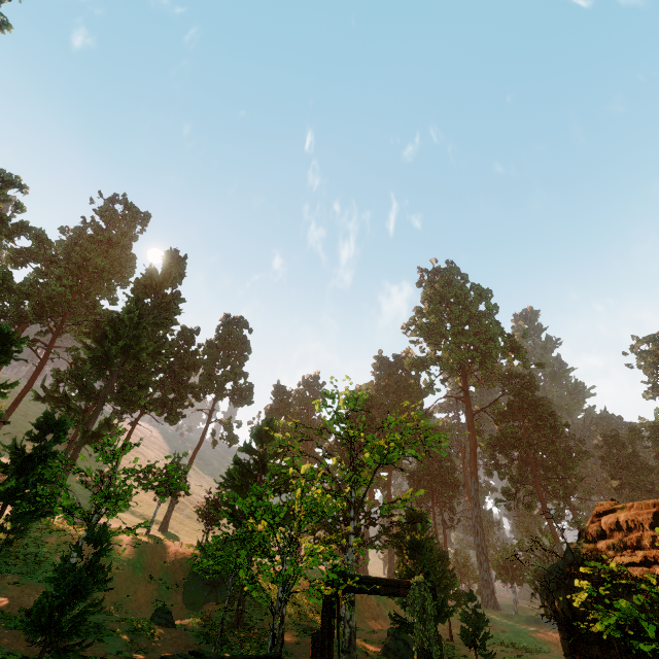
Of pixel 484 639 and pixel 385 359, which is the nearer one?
pixel 484 639

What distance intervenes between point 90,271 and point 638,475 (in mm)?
73054

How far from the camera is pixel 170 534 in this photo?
3775cm

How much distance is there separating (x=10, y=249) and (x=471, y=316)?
6387 centimetres

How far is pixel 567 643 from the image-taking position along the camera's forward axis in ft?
34.5

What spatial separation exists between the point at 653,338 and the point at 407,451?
59.7 meters

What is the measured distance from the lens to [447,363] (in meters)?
47.8

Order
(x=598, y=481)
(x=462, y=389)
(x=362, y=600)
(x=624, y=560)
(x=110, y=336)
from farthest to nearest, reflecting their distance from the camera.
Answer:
(x=598, y=481) > (x=462, y=389) > (x=110, y=336) > (x=362, y=600) > (x=624, y=560)

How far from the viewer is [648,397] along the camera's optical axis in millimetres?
50281

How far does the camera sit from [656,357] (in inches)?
1937

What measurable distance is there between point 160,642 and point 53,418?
13841mm

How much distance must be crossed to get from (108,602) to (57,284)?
26.4m

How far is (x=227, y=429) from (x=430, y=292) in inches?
1723

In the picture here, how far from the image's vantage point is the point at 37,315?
109 ft

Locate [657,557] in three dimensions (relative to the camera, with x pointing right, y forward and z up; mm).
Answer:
(9168, 9211, -6376)

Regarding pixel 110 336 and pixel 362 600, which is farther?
pixel 110 336

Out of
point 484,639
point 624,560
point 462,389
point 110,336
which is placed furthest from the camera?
point 462,389

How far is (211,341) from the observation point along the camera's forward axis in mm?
48719

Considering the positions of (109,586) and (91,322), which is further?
(91,322)

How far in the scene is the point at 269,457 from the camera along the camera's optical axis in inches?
1050

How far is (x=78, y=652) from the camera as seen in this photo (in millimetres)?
8023

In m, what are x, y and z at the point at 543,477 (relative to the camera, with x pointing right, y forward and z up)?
(28.51, 43.97, -19.72)

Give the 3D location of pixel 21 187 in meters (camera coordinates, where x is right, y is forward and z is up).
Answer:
(-31.32, 33.47, 14.38)
